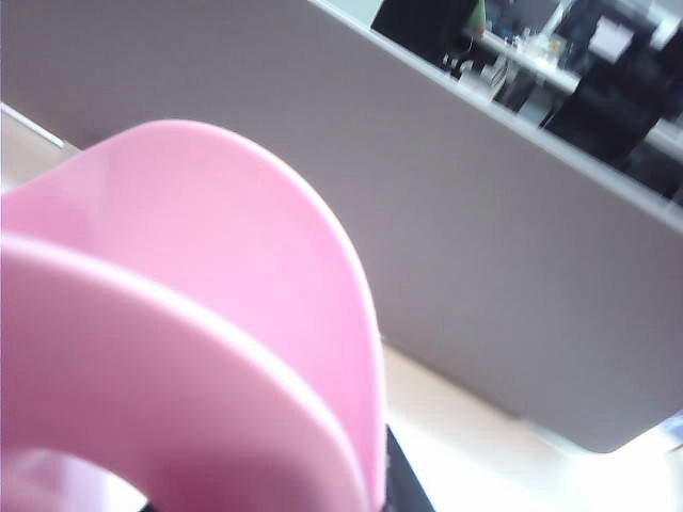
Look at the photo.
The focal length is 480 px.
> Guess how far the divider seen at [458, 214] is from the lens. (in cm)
52.5 cm.
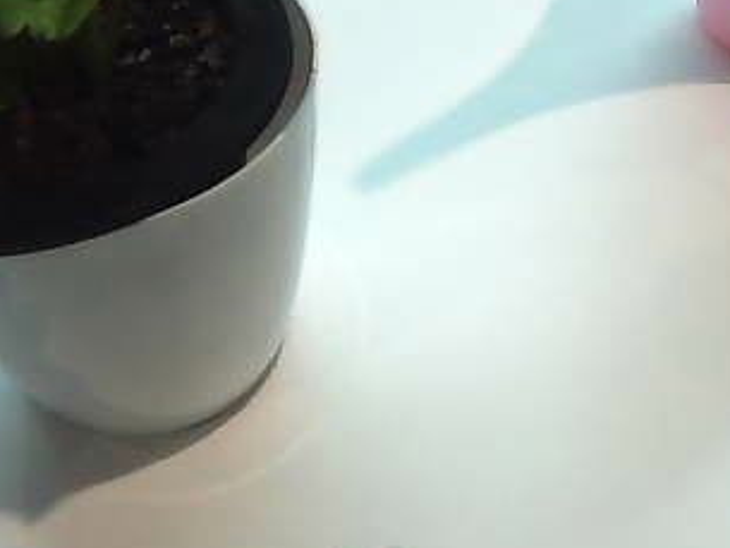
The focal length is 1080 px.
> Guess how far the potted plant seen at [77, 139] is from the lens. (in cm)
28.9 cm.
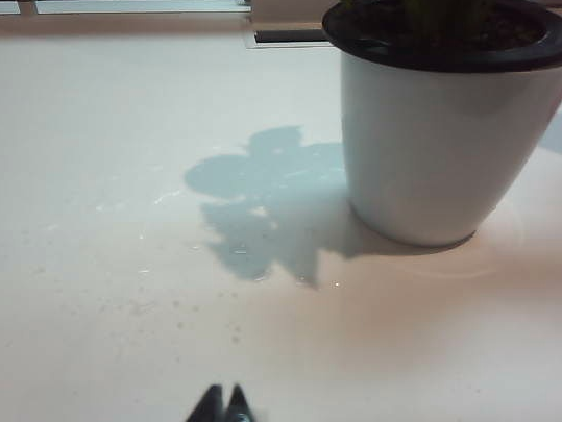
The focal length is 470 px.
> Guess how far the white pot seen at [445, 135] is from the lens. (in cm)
24.2 cm.
